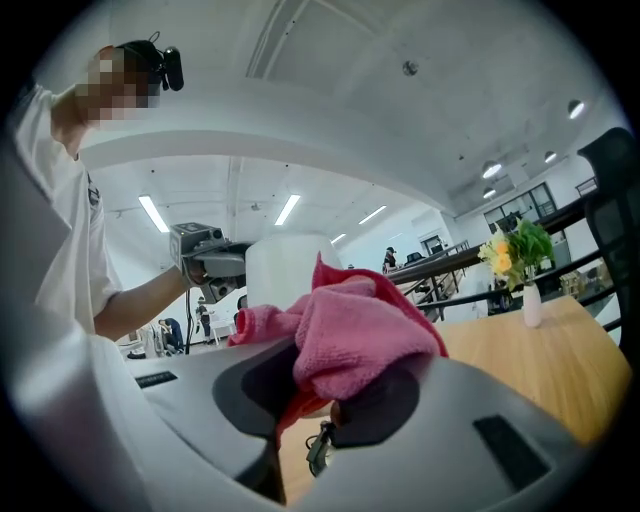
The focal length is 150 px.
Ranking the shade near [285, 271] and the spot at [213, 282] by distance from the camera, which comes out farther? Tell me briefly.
Looks like the spot at [213, 282].
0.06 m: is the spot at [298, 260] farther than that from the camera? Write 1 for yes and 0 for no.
1
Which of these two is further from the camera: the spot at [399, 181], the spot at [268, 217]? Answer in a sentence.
The spot at [268, 217] is deeper.
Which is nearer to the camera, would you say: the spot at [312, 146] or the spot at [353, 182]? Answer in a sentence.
The spot at [312, 146] is nearer.
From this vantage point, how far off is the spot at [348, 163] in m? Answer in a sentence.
It's about 1.37 m away.
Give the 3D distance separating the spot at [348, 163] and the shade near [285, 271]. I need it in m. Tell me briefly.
~1.57 m
